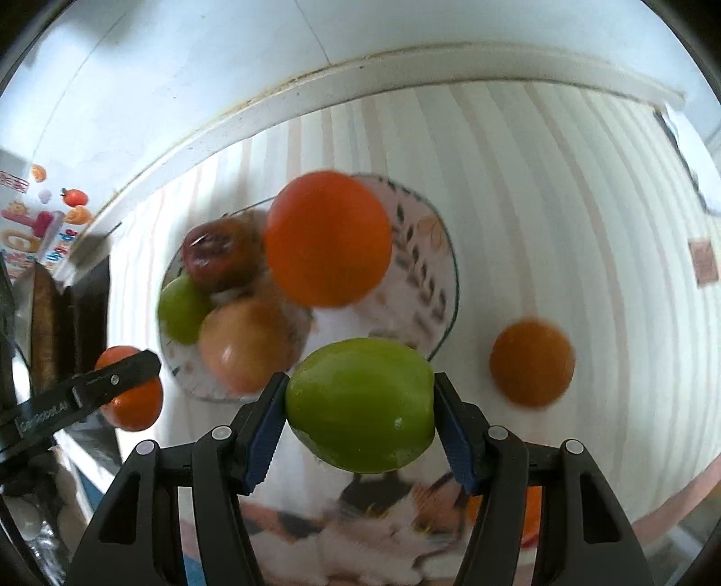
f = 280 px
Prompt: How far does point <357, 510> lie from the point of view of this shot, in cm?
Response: Somewhere near 18.0 cm.

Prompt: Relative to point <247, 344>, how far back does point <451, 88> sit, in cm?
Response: Something like 4.8 cm.

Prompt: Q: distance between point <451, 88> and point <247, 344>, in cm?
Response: Close to 29.7 cm.

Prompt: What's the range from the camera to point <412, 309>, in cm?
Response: Approximately 18.1 cm.

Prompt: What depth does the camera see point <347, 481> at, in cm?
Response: Somewhere near 18.7 cm.

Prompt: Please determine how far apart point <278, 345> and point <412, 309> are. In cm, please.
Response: Close to 9.0 cm.

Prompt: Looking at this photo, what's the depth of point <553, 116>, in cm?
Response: Somewhere near 17.4 cm.

